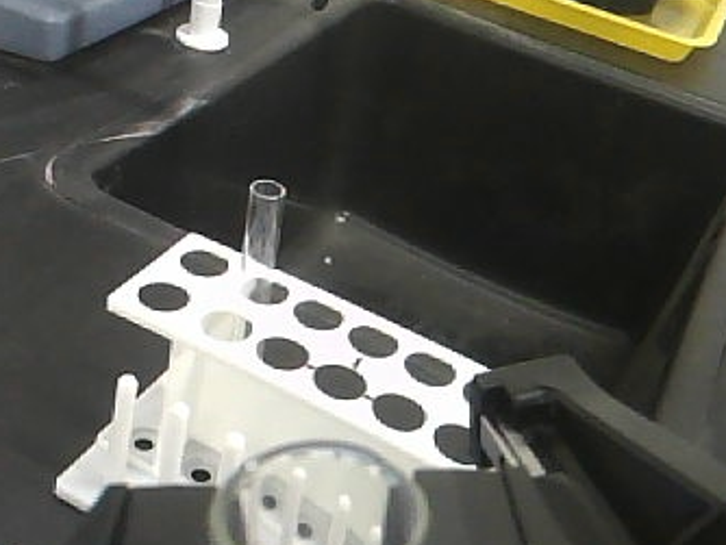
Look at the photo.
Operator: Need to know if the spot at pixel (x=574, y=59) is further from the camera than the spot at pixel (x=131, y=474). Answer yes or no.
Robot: Yes
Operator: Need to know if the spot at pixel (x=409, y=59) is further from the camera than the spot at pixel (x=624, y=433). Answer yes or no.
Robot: Yes
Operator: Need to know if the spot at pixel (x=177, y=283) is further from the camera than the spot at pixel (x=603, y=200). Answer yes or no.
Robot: No
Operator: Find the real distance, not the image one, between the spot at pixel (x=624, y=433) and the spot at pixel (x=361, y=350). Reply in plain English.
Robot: The distance separating the spot at pixel (x=624, y=433) and the spot at pixel (x=361, y=350) is roughly 9.8 inches.
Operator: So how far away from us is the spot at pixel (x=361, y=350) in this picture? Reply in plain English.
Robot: The camera is separated from the spot at pixel (x=361, y=350) by 18.6 inches.
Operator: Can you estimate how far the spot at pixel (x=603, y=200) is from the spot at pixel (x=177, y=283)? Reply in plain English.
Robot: The distance of the spot at pixel (x=177, y=283) from the spot at pixel (x=603, y=200) is about 26.7 inches.
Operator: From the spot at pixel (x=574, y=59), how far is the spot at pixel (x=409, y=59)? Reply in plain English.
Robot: The spot at pixel (x=409, y=59) lies at a distance from the spot at pixel (x=574, y=59) of about 6.4 inches.
